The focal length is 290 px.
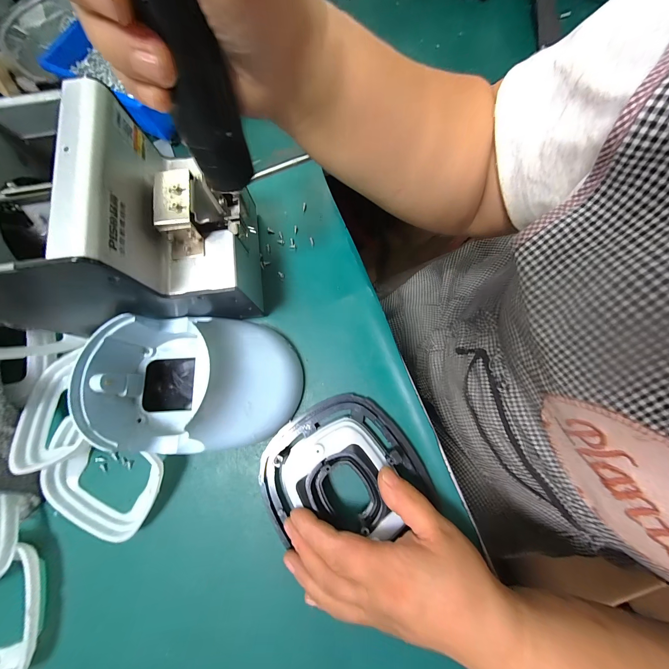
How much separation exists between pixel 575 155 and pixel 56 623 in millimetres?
576

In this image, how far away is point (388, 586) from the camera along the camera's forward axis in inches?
7.52

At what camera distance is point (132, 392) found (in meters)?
0.25

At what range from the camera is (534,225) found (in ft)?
0.61

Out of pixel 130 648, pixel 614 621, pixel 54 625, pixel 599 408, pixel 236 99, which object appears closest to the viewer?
pixel 236 99

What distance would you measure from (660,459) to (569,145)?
0.653 feet

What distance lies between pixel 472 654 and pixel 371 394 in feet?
0.59

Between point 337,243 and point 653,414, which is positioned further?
point 337,243

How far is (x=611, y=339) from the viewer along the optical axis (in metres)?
0.16

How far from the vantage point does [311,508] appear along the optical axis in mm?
230

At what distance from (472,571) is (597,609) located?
0.11 metres

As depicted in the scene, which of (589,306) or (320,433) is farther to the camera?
(320,433)

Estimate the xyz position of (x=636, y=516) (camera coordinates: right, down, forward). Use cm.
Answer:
(19.3, 11.6, 18.2)

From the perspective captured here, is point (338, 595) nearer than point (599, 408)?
No

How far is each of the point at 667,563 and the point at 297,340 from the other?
302 millimetres

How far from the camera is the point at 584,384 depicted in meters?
0.18

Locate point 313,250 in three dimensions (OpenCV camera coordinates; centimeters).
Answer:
(-2.3, -9.0, 30.6)

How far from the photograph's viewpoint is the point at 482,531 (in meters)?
0.39

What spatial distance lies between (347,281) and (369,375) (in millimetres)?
98

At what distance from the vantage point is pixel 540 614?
18.9 cm

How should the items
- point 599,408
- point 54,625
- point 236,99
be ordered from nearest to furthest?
point 236,99
point 599,408
point 54,625

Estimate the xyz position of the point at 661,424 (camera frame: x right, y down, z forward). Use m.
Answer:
(0.178, 0.049, 0.155)

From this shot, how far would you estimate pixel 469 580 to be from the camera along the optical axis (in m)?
0.19
